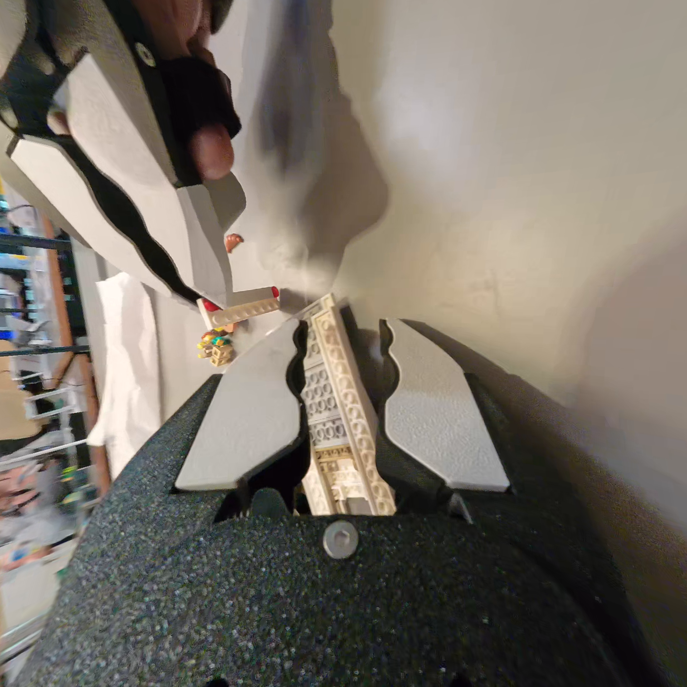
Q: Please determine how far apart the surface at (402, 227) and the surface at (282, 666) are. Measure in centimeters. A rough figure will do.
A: My estimate is 15 centimeters.
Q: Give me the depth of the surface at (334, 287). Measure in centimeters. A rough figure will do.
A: Estimated at 17 centimeters.
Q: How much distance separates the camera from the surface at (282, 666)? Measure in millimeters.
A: It's 37 millimeters away.
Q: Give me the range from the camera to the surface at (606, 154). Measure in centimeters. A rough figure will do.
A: 9 centimeters.
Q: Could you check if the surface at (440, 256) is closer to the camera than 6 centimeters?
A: No.
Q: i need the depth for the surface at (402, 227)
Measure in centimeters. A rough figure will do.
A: It's about 14 centimeters away.
